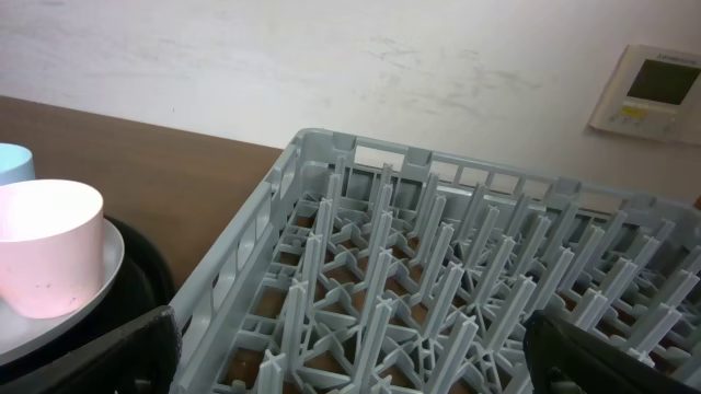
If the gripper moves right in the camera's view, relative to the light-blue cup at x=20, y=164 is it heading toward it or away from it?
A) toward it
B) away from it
B
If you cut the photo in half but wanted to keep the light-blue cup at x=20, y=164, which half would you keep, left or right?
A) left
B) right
A
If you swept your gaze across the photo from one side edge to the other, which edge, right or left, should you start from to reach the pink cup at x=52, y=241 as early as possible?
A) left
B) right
A
